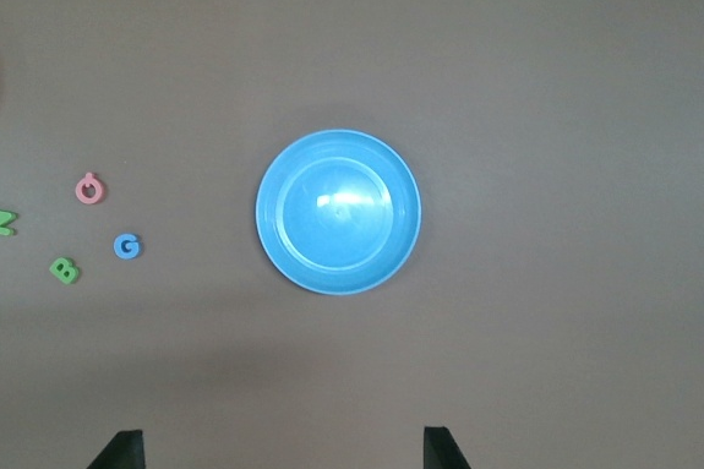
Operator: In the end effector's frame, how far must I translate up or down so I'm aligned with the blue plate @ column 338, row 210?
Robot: up by 77 mm
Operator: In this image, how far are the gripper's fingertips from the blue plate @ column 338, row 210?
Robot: 443 mm
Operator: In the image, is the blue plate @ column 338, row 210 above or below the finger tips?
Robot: above
